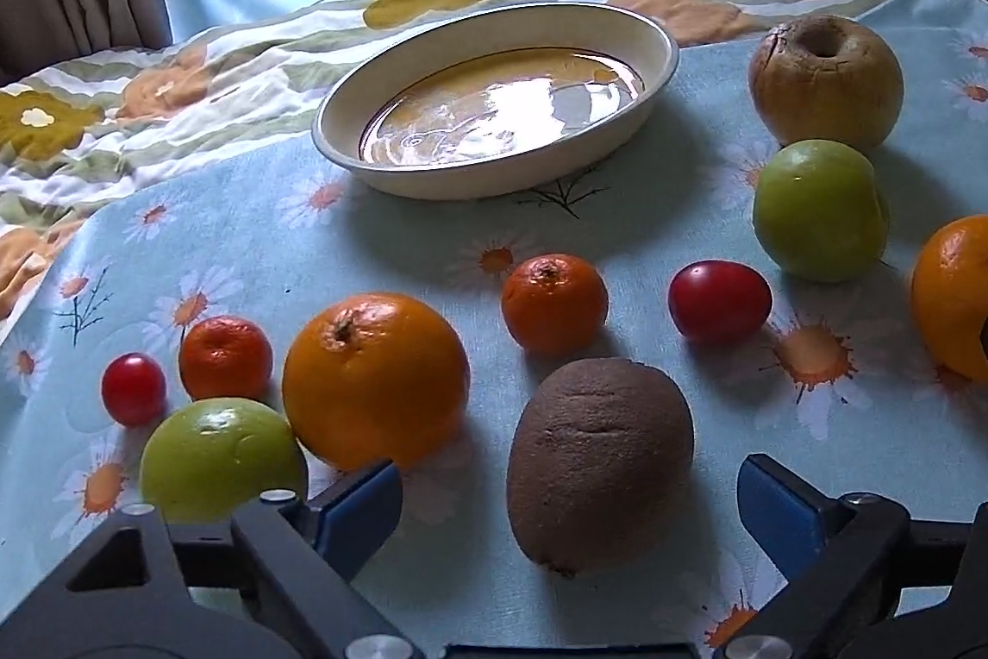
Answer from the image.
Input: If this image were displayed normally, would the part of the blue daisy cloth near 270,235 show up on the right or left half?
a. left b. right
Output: a. left
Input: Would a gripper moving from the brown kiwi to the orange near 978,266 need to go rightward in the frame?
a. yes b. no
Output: a. yes
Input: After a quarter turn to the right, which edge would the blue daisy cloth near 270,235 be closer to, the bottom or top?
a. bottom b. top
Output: b. top
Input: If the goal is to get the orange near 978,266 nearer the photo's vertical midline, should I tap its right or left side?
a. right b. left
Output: a. right
